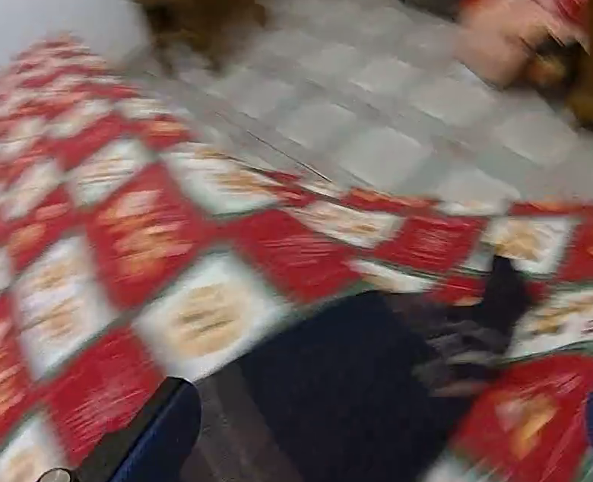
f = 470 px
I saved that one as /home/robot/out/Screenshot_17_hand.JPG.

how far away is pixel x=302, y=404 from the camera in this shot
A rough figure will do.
10 inches or so.

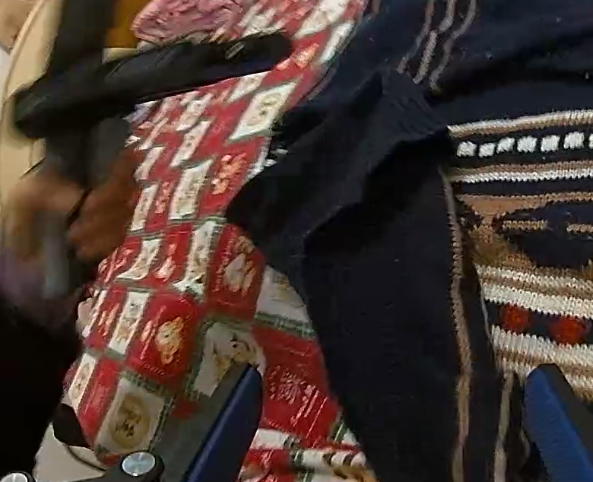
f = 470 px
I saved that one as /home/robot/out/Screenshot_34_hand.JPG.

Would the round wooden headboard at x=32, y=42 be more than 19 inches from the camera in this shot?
yes

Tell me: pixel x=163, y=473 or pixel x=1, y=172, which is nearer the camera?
The nearer one is pixel x=163, y=473.

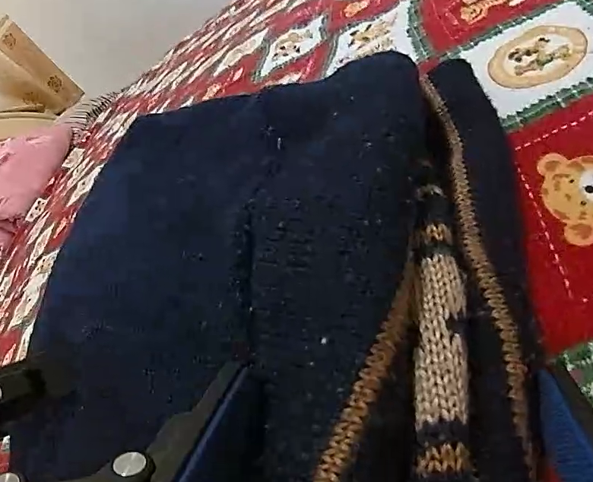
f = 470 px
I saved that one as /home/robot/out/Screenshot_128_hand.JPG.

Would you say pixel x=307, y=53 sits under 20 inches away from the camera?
yes

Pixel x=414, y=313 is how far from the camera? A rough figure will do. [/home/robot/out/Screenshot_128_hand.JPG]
Pixel x=414, y=313 sits about 4 inches away.

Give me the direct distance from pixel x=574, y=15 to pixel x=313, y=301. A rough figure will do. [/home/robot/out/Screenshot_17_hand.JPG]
Best guess: 43 inches.

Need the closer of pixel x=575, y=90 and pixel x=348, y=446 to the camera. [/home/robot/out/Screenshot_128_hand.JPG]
It's pixel x=348, y=446.

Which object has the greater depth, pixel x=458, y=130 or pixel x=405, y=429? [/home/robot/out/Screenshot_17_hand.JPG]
The more distant is pixel x=458, y=130.

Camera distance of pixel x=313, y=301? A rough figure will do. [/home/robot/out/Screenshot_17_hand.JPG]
Around 11 inches.

